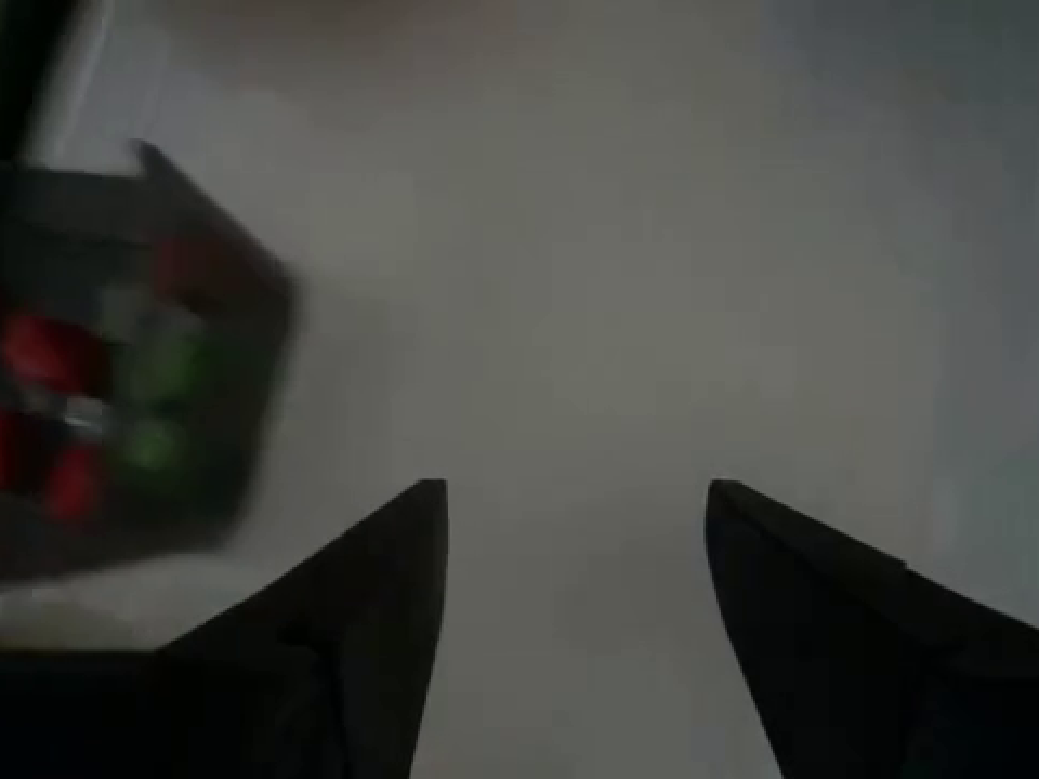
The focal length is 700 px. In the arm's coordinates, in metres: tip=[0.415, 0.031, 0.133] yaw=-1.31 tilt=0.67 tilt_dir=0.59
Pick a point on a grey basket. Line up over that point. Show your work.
Grey basket: at (63, 345)
Where the gripper would land: (656, 564)
Offset right in the image ≈ -0.234 m
Offset up in the image ≈ 0.088 m
Image right, in the arm's axes = (cos(yaw), sin(yaw)) = (cos(-1.31), sin(-1.31)) = (0.258, -0.966)
Image up, in the arm's axes = (-sin(yaw), cos(yaw)) = (0.966, 0.258)
Move = offset right × image right + offset up × image up = -0.234 × (0.258, -0.966) + 0.088 × (0.966, 0.258) = (0.025, 0.249) m
New position = tip + move = (0.415, 0.031) + (0.025, 0.249) = (0.440, 0.280) m
Distance to move = √(0.025² + 0.249²) = 0.250 m
Lined up already (within 0.02 m)? 0.250 ≥ 0.02, so no
